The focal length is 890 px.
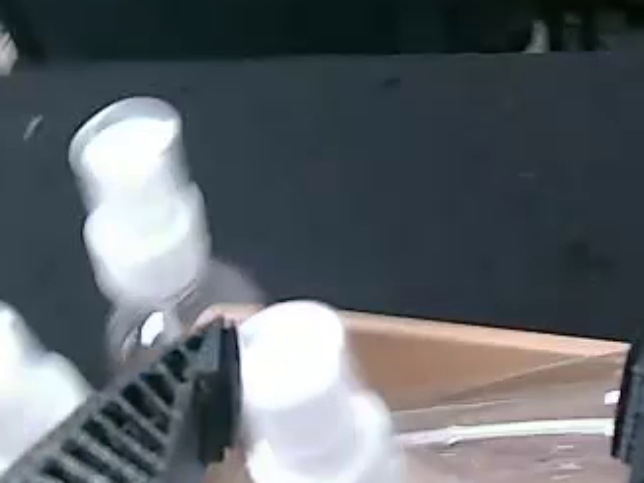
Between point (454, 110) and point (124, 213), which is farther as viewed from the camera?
point (454, 110)

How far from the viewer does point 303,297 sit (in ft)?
1.041

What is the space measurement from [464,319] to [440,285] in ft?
0.056

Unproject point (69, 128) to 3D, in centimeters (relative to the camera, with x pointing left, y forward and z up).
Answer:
(12.0, 42.4, 5.4)

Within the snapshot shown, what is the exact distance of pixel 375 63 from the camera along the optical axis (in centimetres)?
39.8

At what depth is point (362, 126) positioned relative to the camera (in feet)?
1.216

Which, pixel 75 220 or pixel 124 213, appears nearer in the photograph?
pixel 124 213

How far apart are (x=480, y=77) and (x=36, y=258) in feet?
0.656

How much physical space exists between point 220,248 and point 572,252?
0.430 feet

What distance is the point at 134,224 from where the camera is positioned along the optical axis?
0.188m

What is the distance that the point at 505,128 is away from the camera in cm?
35.1

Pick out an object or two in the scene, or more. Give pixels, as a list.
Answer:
- upright capped bottle [301,403]

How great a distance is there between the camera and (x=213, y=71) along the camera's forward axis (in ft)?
1.403

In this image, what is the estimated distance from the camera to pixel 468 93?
0.370 meters

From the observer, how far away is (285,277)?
32.6cm

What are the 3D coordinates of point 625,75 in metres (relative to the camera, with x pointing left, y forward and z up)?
(-0.122, 0.356, 0.067)

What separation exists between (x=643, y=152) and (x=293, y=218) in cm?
13.3
